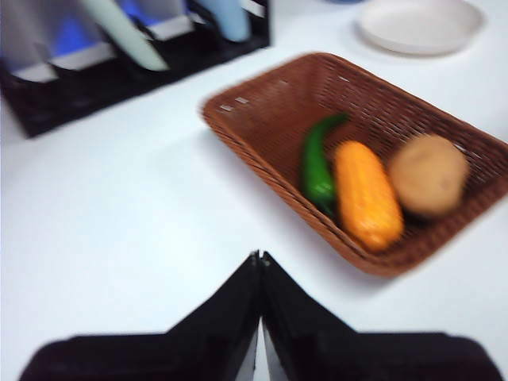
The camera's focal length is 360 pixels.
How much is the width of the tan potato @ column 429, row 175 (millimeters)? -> 62 millimeters.
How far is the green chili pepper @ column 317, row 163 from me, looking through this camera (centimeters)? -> 36.0 centimeters.
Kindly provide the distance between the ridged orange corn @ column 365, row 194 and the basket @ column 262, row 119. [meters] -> 0.194 meters.
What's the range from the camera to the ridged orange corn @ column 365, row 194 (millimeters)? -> 306 millimeters.
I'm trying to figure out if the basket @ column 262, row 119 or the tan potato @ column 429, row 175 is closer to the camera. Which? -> The tan potato.
